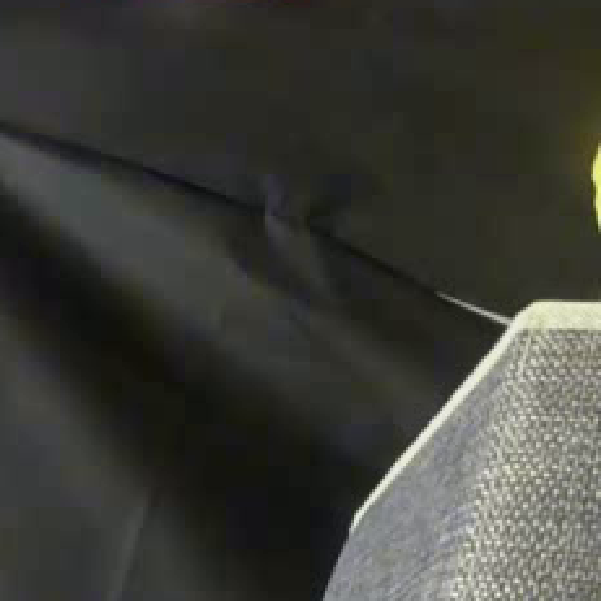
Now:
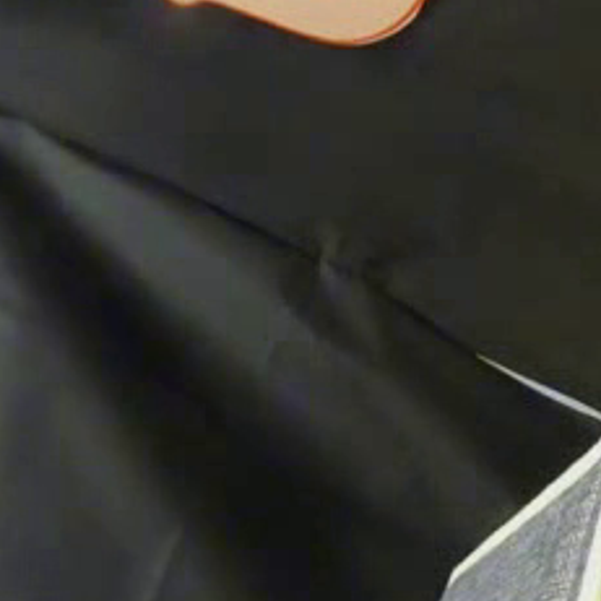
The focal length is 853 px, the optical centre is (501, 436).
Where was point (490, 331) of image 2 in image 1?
[441, 267]
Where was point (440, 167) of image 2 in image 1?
[368, 107]
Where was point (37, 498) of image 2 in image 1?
[6, 482]
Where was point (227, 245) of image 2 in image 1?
[167, 209]
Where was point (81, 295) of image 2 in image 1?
[29, 275]
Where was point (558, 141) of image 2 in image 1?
[480, 67]
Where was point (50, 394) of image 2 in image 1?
[8, 376]
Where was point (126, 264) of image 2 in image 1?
[70, 239]
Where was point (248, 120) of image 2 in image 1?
[172, 82]
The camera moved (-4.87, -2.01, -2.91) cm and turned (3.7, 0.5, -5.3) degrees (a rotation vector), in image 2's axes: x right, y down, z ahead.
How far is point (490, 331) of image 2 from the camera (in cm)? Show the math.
In image 1: (441, 267)
Lens distortion: too large to triangulate
Depth ≈ 112.6 cm
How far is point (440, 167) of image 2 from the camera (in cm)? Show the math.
In image 1: (368, 107)
Lens distortion: too large to triangulate
Depth ≈ 90.2 cm
